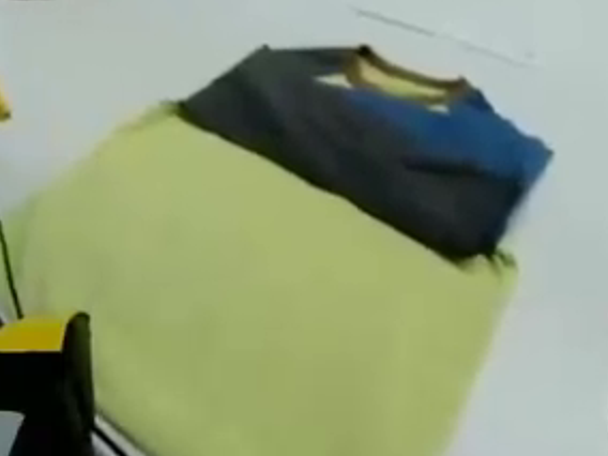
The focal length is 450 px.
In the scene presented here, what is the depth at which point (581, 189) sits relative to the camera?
0.35 metres

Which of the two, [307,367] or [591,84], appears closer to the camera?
[307,367]

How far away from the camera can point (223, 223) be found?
0.34 meters

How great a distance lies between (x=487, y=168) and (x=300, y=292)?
0.614 ft

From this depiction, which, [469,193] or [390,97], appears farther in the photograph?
[390,97]

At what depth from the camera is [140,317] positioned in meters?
0.28

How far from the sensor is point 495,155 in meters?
0.37

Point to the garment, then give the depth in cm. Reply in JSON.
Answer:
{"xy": [371, 142], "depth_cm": 38.7}

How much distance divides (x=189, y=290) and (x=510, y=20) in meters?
0.59

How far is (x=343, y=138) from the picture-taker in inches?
15.46

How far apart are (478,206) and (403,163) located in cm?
7.5

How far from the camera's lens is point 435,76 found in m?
0.47

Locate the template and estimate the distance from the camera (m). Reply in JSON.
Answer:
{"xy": [242, 322], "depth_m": 0.284}

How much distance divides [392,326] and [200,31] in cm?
46.7

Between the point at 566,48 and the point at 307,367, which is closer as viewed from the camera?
the point at 307,367

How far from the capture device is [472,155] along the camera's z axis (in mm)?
369

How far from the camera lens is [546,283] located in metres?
0.29

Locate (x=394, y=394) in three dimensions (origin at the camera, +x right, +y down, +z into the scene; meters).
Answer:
(0.049, 0.099, 0.248)

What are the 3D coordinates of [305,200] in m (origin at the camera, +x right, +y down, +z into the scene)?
(0.001, -0.021, 0.352)
